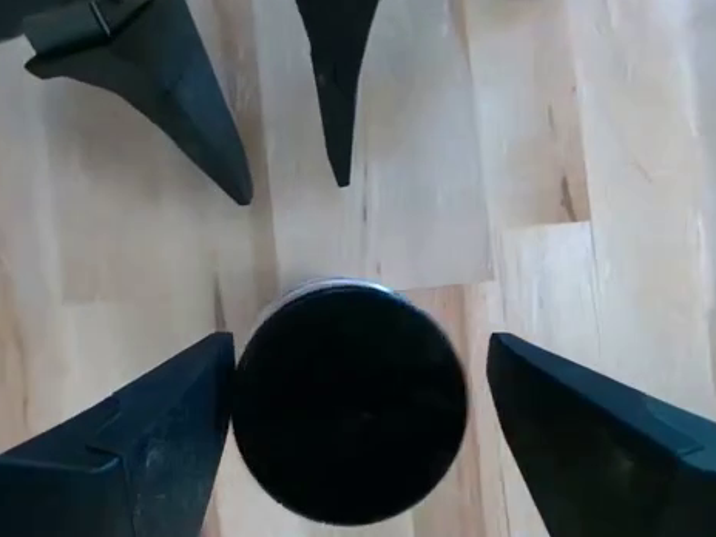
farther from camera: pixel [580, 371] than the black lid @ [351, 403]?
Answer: No
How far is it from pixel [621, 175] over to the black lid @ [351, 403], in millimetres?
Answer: About 169 mm
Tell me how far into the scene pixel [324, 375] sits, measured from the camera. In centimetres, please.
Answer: About 11 cm
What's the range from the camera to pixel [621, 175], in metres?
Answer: About 0.22 m
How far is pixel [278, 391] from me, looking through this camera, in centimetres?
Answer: About 11 cm
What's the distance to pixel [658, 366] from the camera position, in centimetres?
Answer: About 22 cm
